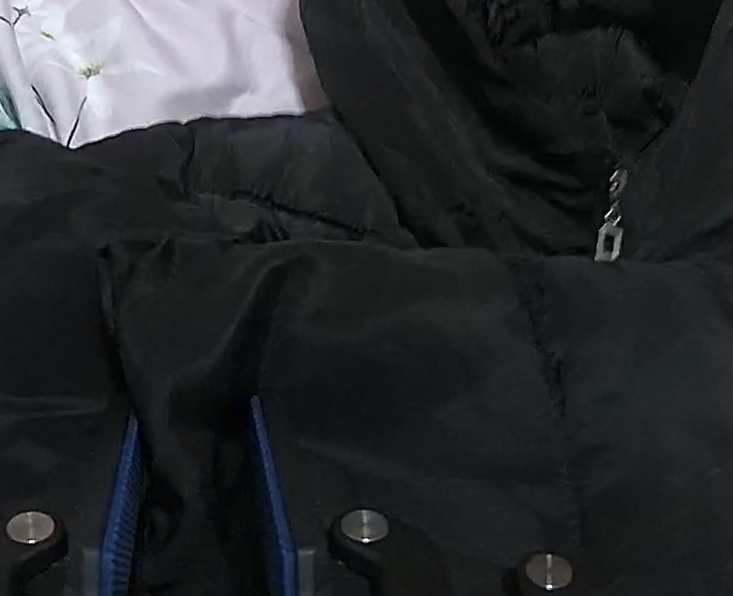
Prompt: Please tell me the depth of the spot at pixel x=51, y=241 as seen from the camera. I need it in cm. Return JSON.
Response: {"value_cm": 12.0}

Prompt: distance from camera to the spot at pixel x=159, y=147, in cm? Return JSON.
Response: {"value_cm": 19.4}

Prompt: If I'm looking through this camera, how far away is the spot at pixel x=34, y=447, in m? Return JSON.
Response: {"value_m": 0.104}

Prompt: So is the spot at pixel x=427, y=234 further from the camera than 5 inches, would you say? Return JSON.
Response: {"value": true}

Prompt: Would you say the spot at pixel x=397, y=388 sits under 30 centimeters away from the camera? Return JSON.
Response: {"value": true}

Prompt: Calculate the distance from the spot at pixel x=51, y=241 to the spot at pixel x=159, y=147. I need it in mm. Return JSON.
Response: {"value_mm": 84}

